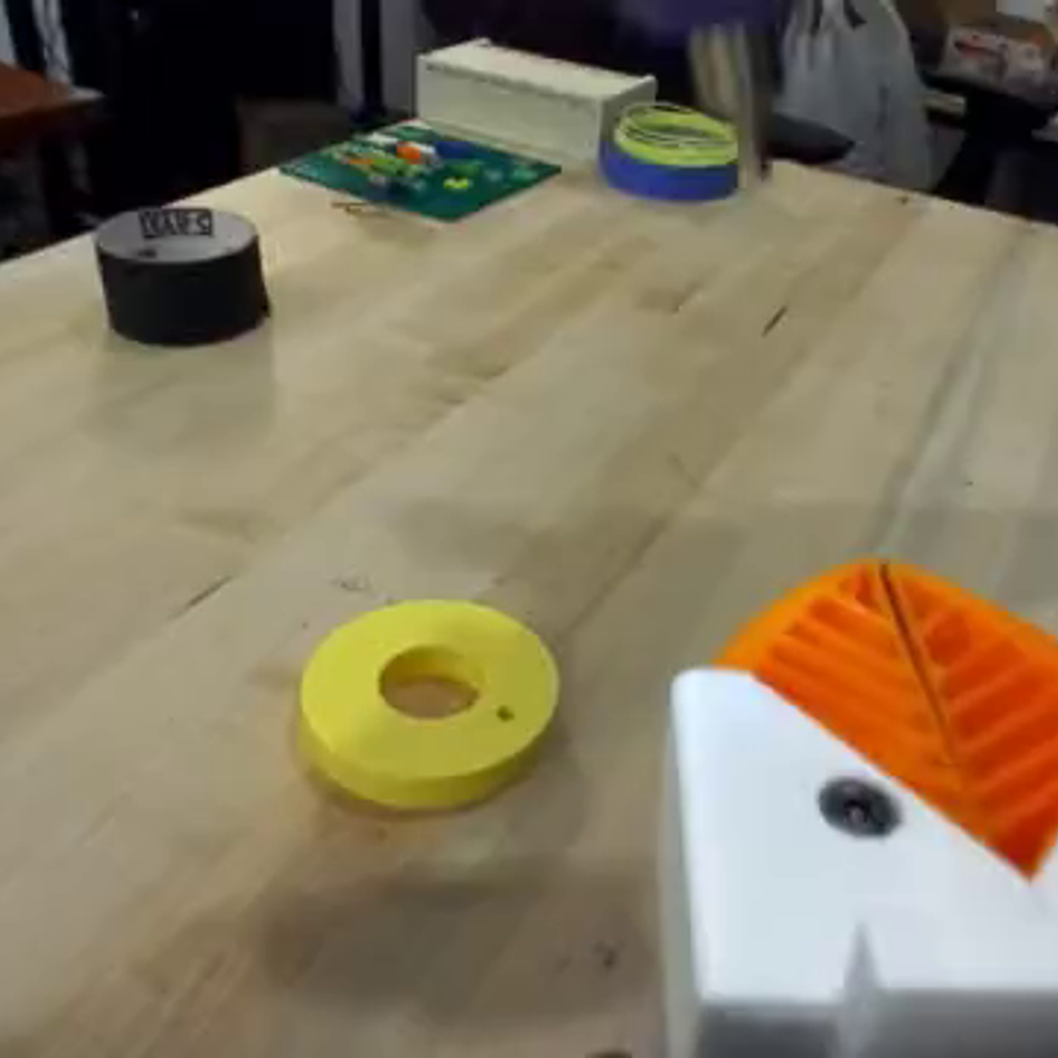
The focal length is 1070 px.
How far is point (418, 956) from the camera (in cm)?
30.3
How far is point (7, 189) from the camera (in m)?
2.894
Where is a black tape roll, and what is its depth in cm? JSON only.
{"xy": [183, 271], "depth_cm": 55.7}
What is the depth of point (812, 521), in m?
0.503
